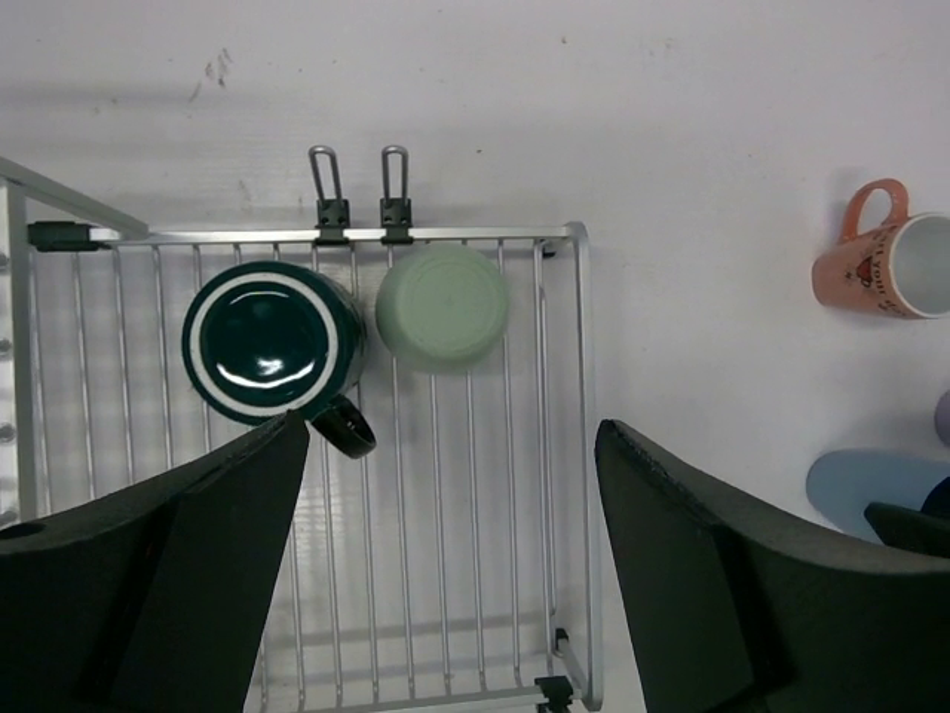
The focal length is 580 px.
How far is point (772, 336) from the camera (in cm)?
45.6
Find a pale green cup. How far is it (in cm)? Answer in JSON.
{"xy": [443, 296], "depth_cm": 26.8}
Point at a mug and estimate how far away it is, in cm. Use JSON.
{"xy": [272, 333], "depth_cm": 28.0}
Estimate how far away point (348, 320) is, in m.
0.29
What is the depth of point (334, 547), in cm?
41.7
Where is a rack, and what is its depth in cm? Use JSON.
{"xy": [440, 578], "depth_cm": 42.8}
